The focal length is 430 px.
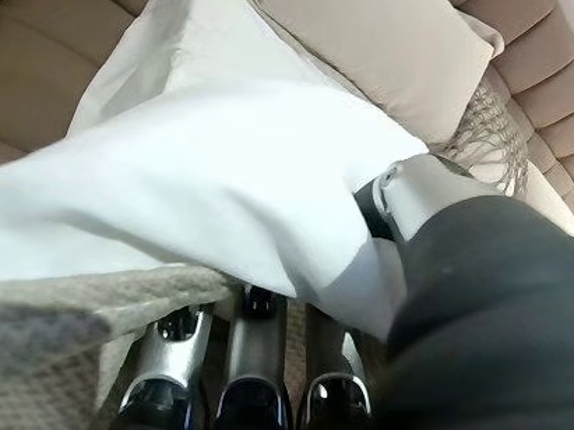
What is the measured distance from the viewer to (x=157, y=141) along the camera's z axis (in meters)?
0.083

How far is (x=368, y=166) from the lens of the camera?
4.26 inches

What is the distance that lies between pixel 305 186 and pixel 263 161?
1.1cm

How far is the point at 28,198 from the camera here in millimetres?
77

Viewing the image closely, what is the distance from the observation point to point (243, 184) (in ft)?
0.281

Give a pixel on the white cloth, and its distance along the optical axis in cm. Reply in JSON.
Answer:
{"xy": [200, 186], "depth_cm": 8.3}

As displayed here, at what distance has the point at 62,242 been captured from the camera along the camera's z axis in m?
0.080

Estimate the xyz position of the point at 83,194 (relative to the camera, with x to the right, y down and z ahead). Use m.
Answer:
(-0.036, -0.003, 0.077)

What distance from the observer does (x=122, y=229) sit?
81 millimetres

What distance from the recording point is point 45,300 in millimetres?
80

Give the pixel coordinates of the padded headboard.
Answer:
(564, 74)

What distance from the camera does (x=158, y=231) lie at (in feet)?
0.271

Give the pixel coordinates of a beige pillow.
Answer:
[368, 18]

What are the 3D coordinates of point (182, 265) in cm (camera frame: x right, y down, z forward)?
(-2.1, 1.1, 8.8)
